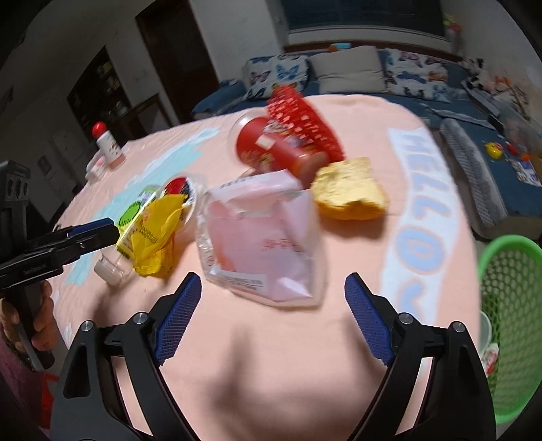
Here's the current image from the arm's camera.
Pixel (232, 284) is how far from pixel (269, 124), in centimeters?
19 cm
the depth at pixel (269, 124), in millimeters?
246 mm
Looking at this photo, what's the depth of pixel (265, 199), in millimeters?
153 mm
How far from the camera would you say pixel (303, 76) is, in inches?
59 in
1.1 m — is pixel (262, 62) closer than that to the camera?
no
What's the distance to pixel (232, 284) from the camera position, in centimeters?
17 cm
